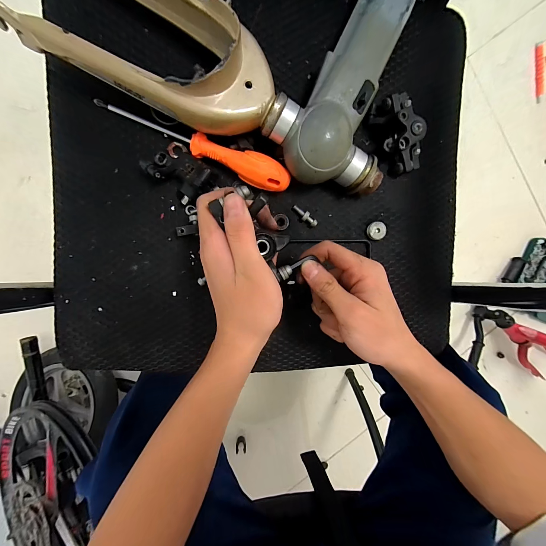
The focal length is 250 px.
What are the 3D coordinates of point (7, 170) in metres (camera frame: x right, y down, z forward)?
(-0.690, -0.268, 0.661)

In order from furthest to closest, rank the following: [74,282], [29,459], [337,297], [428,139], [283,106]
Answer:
[29,459]
[428,139]
[74,282]
[283,106]
[337,297]

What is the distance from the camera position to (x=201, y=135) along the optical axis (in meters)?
0.253

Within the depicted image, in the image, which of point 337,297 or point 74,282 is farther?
point 74,282

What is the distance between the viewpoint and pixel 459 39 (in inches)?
12.14

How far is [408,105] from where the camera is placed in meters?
0.278

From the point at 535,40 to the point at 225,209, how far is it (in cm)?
118.4

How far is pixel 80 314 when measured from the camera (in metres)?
0.269

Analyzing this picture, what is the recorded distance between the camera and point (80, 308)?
26.8cm

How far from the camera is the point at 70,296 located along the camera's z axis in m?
0.268

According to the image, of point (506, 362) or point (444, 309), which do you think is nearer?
point (444, 309)

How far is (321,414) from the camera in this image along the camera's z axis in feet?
2.761

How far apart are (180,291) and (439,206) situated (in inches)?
12.75

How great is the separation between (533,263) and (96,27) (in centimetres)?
122.6

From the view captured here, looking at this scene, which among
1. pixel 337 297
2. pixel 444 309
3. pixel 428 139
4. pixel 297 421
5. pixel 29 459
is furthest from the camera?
pixel 297 421

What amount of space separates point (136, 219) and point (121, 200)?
0.024 meters

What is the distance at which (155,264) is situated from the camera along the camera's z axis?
274 millimetres

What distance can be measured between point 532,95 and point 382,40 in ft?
3.062

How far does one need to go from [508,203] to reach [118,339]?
111.7 centimetres

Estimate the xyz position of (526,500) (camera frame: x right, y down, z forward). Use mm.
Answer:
(221, 199, 222)

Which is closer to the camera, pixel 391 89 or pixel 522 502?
pixel 522 502

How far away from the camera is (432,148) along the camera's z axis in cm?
30.1

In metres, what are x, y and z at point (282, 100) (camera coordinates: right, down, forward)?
(0.008, -0.158, 0.234)
